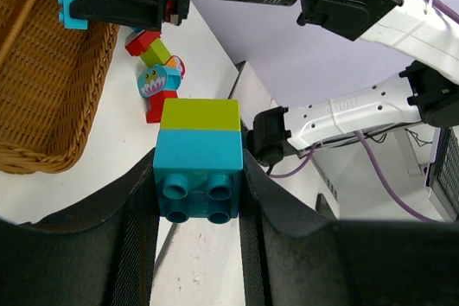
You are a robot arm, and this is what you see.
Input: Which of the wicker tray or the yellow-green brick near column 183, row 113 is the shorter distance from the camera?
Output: The yellow-green brick
